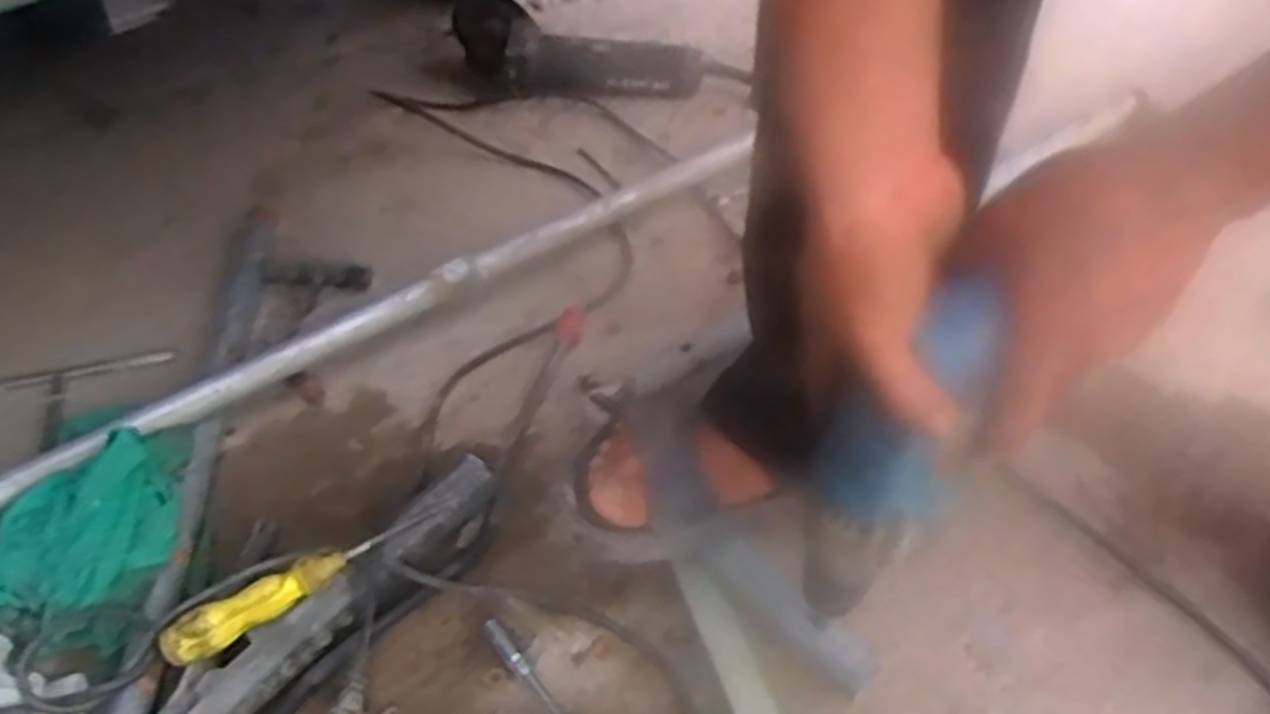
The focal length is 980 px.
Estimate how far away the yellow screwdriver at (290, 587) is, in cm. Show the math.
Opposite edges: (171, 665), (427, 512)
Actual span across the line of sight ≈ 19.8 cm
Span in pixels = sqrt((427 - 171)^2 + (665 - 512)^2) = 298 px
Depth = focal length * actual span / span in pixels = 980 * 19.8 / 298 = 65.1 cm
